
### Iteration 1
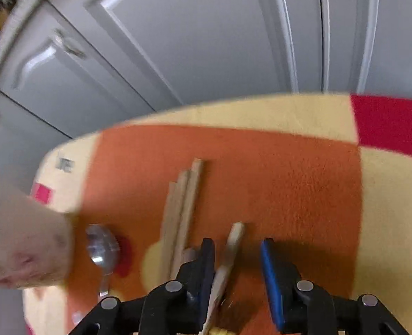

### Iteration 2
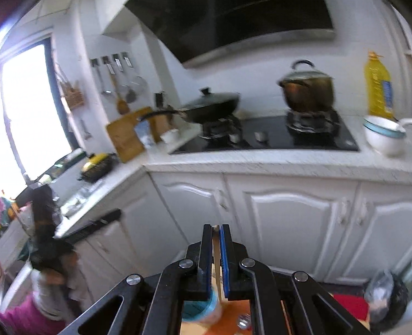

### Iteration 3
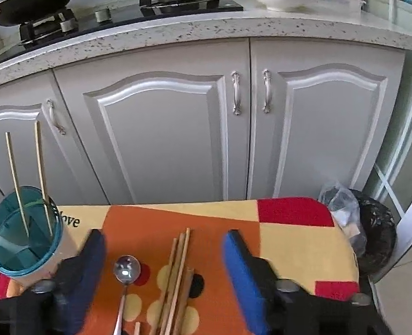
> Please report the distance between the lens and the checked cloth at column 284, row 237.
15.1 in
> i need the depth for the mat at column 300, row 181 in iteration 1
5.0 in
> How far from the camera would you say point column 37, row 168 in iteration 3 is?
27.3 in
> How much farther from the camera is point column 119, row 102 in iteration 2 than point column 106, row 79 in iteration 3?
17.5 in
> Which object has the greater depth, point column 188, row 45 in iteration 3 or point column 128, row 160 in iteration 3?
Point column 128, row 160 in iteration 3
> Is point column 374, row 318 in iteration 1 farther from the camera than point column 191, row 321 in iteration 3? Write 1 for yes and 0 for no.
0
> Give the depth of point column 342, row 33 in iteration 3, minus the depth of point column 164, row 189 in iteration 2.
-16.7 in
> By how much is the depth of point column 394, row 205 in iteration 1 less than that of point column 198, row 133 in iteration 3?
21.6 in
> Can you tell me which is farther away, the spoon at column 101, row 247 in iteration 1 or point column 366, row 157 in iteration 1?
The spoon at column 101, row 247 in iteration 1
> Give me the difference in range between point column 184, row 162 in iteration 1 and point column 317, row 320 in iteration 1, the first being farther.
4.7 in
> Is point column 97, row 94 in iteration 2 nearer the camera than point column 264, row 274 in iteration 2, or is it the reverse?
Point column 264, row 274 in iteration 2
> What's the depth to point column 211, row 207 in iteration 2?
28.4 in
